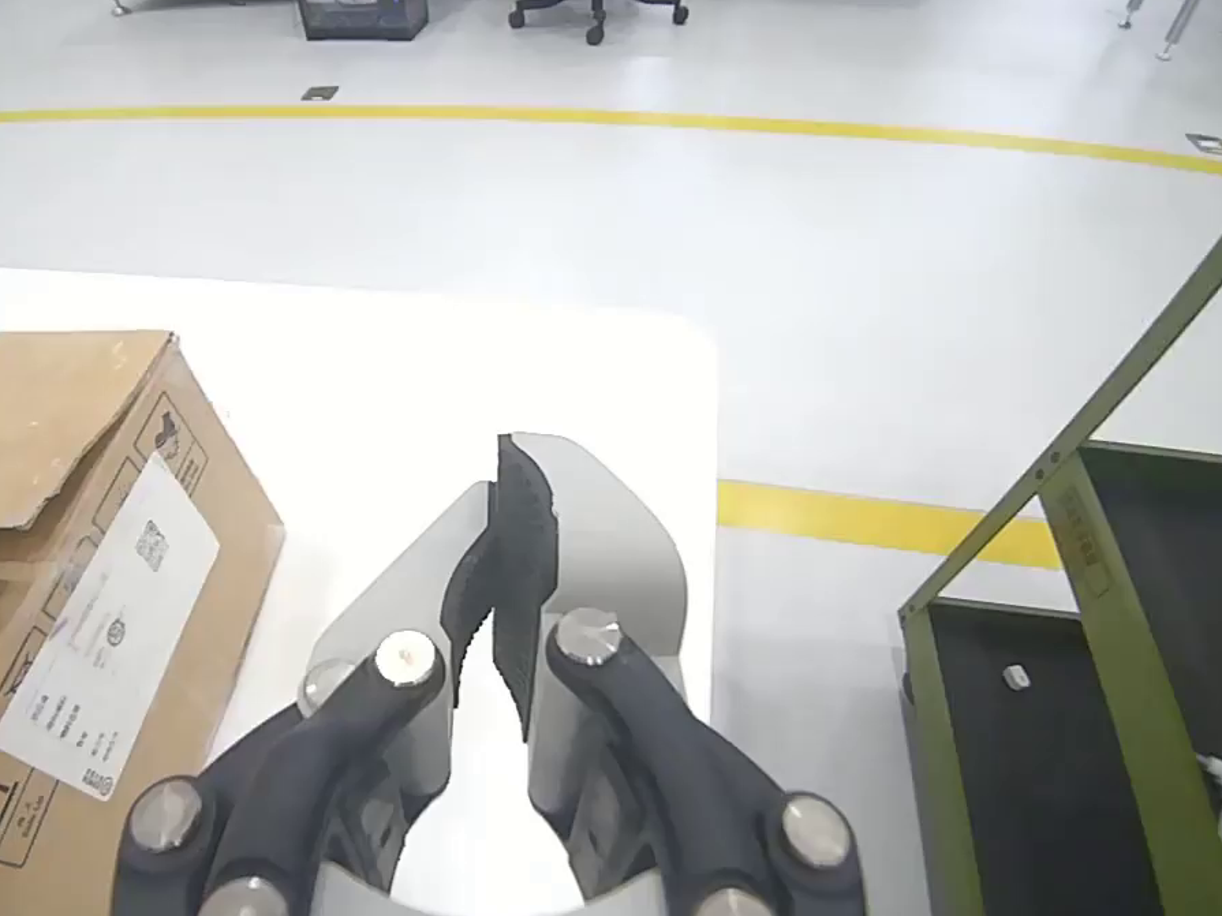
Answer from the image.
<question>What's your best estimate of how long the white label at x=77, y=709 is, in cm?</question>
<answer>12.7 centimeters.</answer>
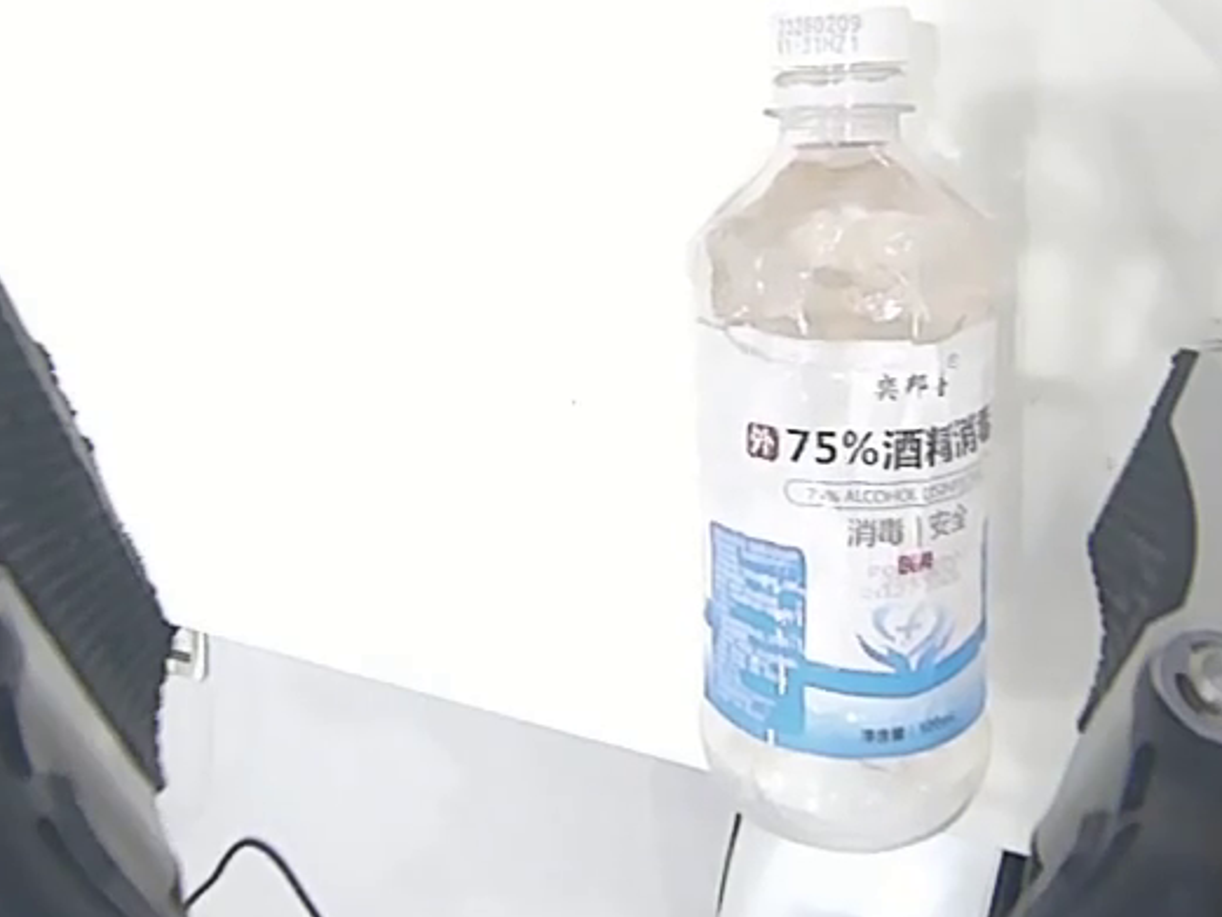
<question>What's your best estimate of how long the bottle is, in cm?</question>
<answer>17.4 centimeters.</answer>
